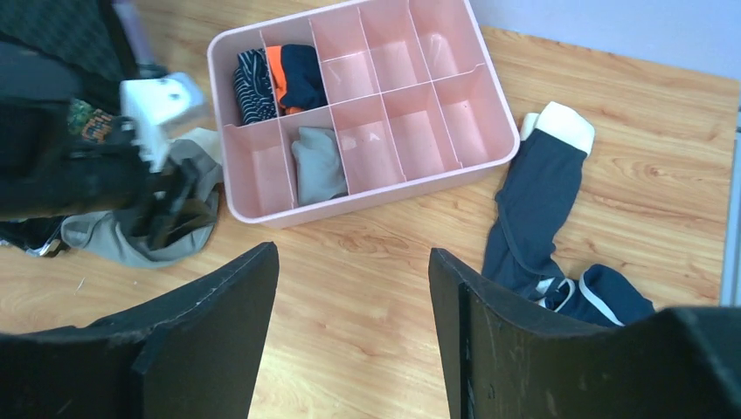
To reach the cloth at (x=322, y=183), the hand has to go left.
The gap from the gripper tips to the pink tray at (x=418, y=115) is around 0.366 m.
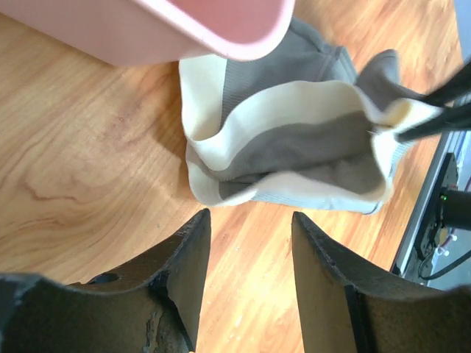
To reach the pink tray at (x=132, y=32), the hand has to go left.
The gap from the gripper tips to the cloth at (x=292, y=120) is around 0.071 m.
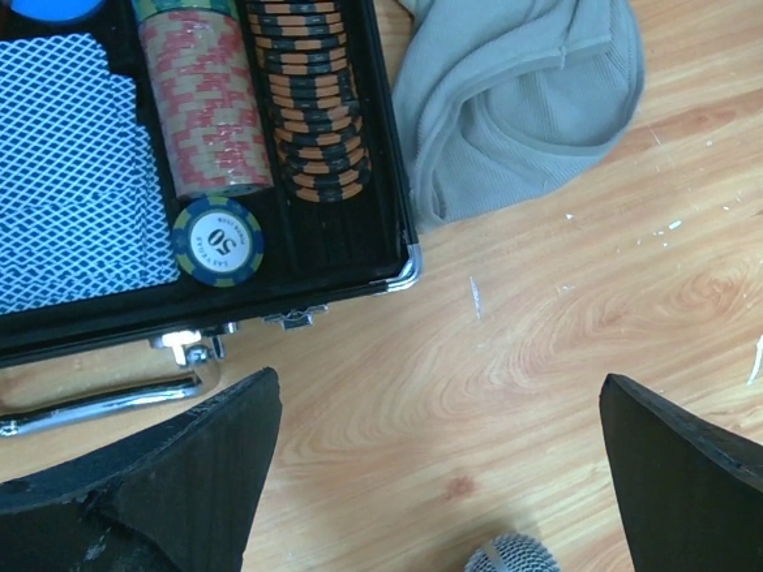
To reach the cloth at (x=521, y=81), the hand has to go right.
